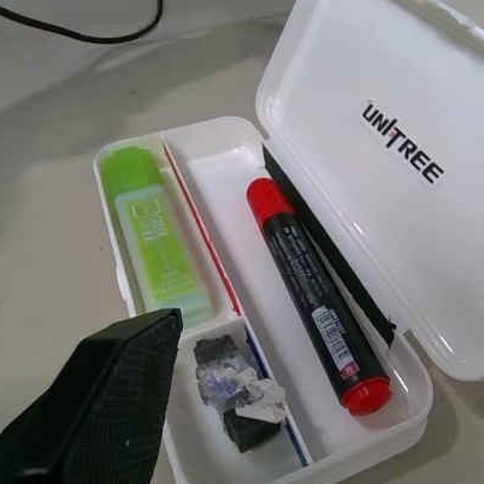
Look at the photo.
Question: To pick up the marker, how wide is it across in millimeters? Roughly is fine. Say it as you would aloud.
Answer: eighteen millimetres

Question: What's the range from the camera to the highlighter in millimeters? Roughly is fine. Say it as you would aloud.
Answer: two hundred sixteen millimetres

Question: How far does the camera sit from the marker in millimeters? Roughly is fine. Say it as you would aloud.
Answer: one hundred ninety millimetres

